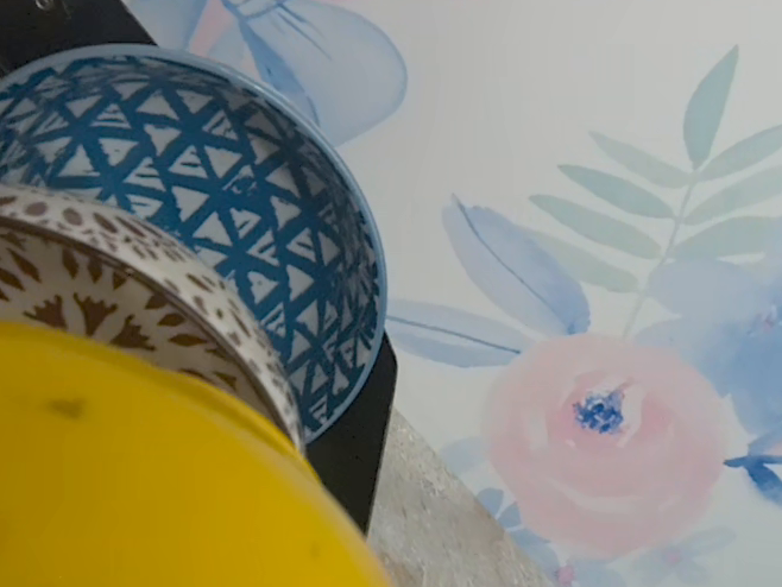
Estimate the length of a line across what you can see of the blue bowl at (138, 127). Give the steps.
Real size ≈ 10.6 cm
Edges: (13, 73), (383, 329)
Size in pixels = √((383 - 13)² + (329 - 73)²) = 450 px
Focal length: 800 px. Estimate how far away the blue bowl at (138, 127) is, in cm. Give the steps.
Distance = focal length · real size / size in pixels = 800 · 10.6 / 450 = 18.8 cm
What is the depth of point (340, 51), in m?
0.322
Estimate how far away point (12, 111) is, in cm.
19.2
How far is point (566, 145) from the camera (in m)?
0.333
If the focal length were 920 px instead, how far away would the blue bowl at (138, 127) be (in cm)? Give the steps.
Distance = focal length · real size / size in pixels = 920 · 10.6 / 450 = 21.7 cm
